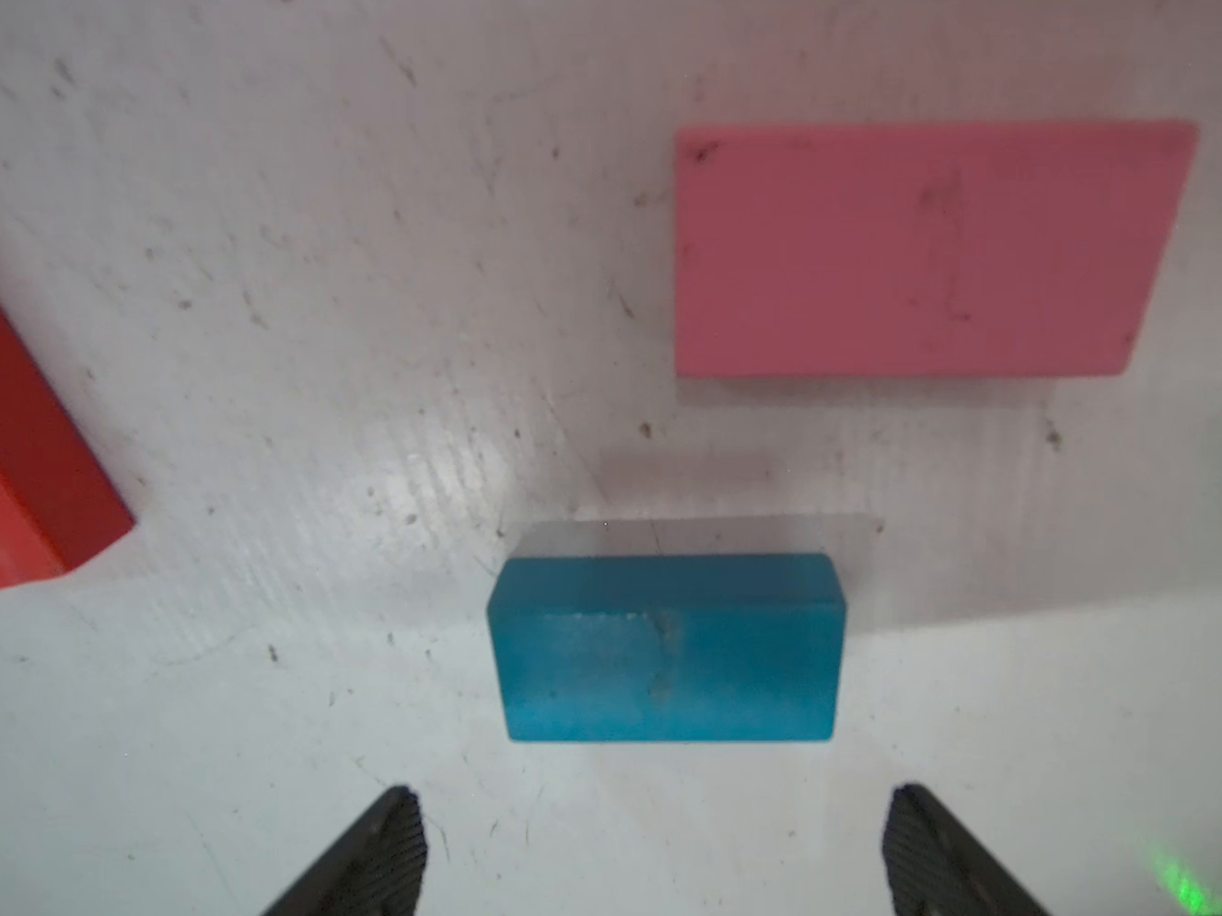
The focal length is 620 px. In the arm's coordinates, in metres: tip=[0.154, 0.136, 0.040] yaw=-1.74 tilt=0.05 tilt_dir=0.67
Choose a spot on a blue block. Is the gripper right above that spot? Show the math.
Blue block: pixel (639, 646)
Spot straight below the gripper: (673, 724)
Gap right in the picture ≈ -0.006 m
Gap up in the picture ≈ 0.016 m
Picture right, in the arm's axes = (cos(yaw), sin(yaw)) = (cos(-1.74), sin(-1.74)) = (-0.168, -0.986)
Picture up, in the arm's axes = (-sin(yaw), cos(yaw)) = (0.986, -0.168)
Move = gap right × picture right + gap up × picture up = -0.006 × (-0.168, -0.986) + 0.016 × (0.986, -0.168) = (0.017, 0.003) m
Target = tip + move = (0.154, 0.136) + (0.017, 0.003) = (0.171, 0.139) m
Distance to move = √(0.017² + 0.003²) = 0.017 m
Lined up (within 0.02 m)? 0.017 < 0.02, so yes
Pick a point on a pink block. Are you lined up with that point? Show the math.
Pink block: pixel (922, 248)
Spot straight below the gripper: (673, 724)
Gap right in the picture ≈ 0.030 m
Gap up in the picture ≈ 0.077 m
Picture right, in the arm's axes = (cos(yaw), sin(yaw)) = (cos(-1.74), sin(-1.74)) = (-0.168, -0.986)
Picture up, in the arm's axes = (-sin(yaw), cos(yaw)) = (0.986, -0.168)
Move = gap right × picture right + gap up × picture up = 0.030 × (-0.168, -0.986) + 0.077 × (0.986, -0.168) = (0.071, -0.043) m
Target = tip + move = (0.154, 0.136) + (0.071, -0.043) = (0.225, 0.093) m
Distance to move = √(0.071² + (-0.043)²) = 0.083 m
Lined up (within 0.02 m)? 0.083 ≥ 0.02, so no
